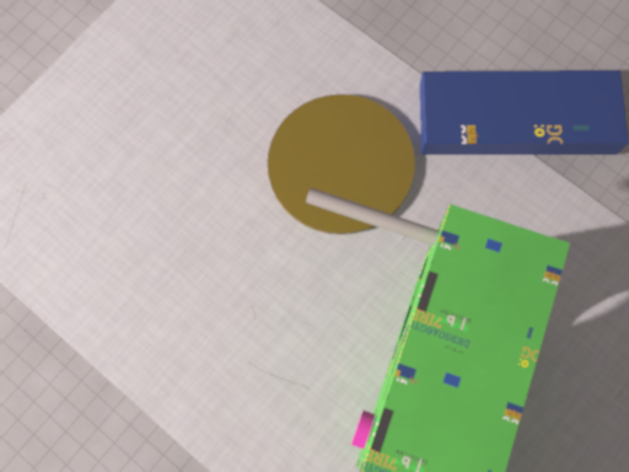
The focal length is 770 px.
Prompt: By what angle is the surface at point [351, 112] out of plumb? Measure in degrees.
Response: 90

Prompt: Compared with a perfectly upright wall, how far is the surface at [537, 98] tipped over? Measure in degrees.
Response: 90

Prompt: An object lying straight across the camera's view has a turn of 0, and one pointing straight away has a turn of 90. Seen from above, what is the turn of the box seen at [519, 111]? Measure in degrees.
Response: 1

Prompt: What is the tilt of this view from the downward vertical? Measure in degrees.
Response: 15

